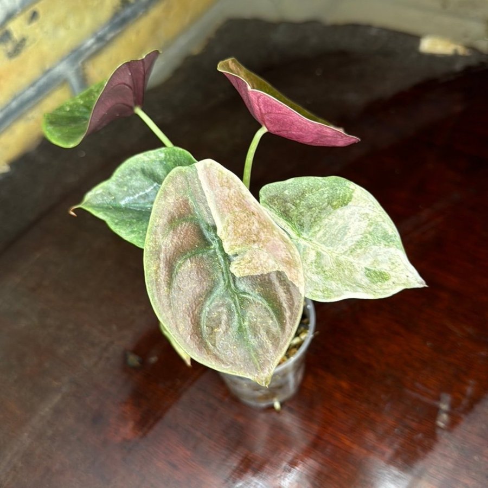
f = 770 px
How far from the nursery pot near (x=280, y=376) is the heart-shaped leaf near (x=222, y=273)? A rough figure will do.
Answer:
Around 5 in, point to point.
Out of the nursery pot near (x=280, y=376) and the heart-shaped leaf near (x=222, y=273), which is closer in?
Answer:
The heart-shaped leaf is closer.
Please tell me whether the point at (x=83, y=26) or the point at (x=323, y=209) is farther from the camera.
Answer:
The point at (x=83, y=26), it's more distant.
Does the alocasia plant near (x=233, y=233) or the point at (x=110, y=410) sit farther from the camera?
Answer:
The point at (x=110, y=410), it's more distant.
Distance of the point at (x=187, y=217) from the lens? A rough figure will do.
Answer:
15 in.
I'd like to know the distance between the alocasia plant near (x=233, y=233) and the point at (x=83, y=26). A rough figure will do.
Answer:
14 in or so.
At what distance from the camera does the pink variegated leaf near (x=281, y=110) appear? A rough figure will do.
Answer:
Estimated at 14 in.
